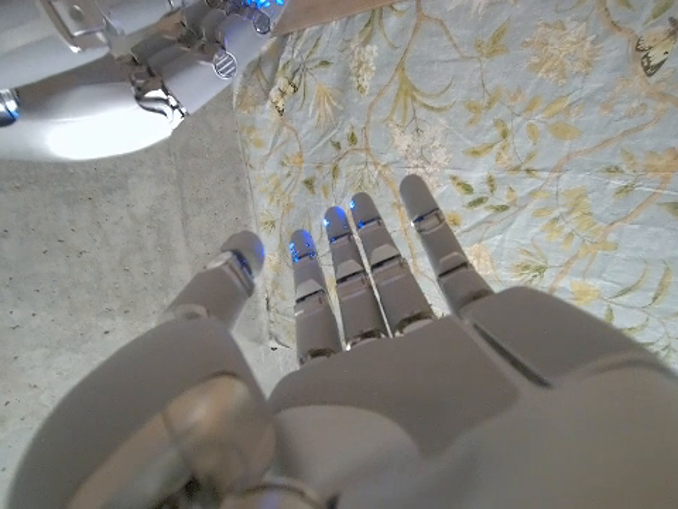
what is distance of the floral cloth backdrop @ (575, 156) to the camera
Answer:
approx. 46.7 cm
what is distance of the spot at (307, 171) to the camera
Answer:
approx. 80.4 cm
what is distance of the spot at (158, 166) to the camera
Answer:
approx. 76.1 cm
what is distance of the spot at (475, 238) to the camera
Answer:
approx. 58.8 cm
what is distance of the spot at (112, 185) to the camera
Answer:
approx. 70.4 cm
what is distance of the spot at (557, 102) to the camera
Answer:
approx. 46.1 cm
